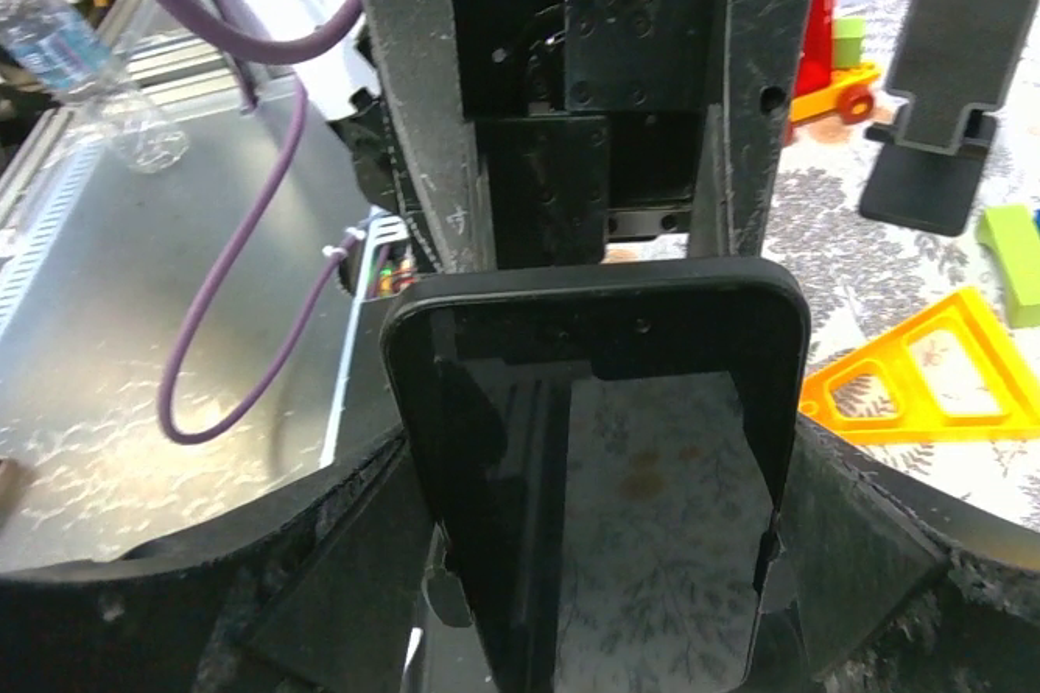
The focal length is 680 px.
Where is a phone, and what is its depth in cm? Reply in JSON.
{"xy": [597, 380], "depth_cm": 11.4}
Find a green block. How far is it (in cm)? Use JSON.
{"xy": [1009, 235], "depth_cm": 40.2}
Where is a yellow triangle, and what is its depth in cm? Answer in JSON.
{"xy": [1028, 419], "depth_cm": 35.6}
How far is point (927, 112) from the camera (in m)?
0.400
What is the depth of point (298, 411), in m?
0.465
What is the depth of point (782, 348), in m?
0.113
